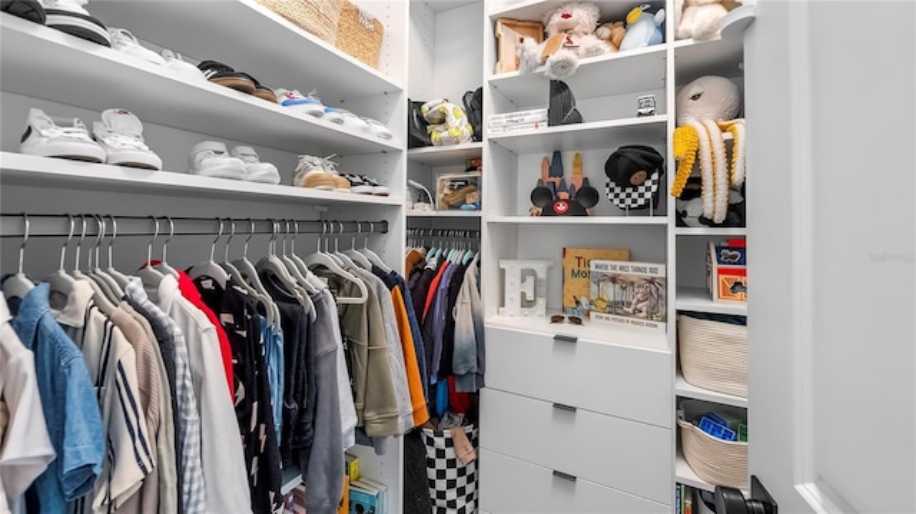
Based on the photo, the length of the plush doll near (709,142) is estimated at 0.45m.
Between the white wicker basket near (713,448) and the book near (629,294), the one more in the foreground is the white wicker basket.
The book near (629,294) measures 0.25m across.
